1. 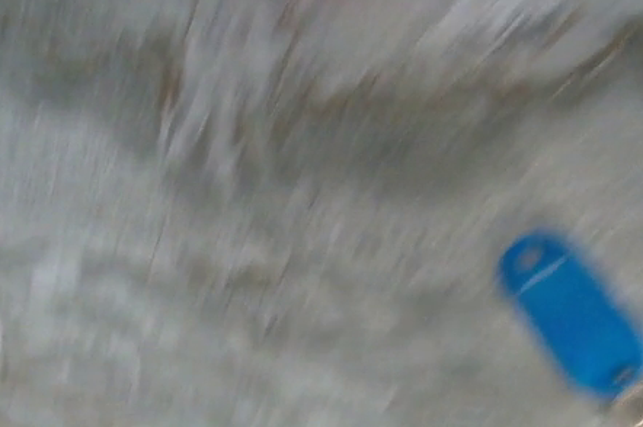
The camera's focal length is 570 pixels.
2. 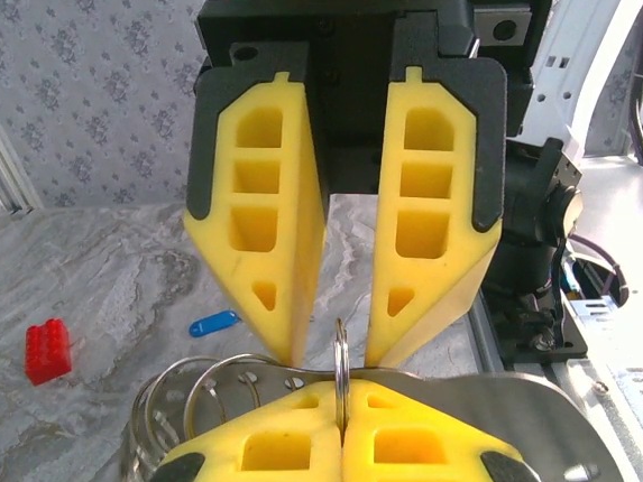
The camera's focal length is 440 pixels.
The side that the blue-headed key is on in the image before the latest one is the right.
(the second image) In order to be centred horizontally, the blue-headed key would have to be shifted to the right.
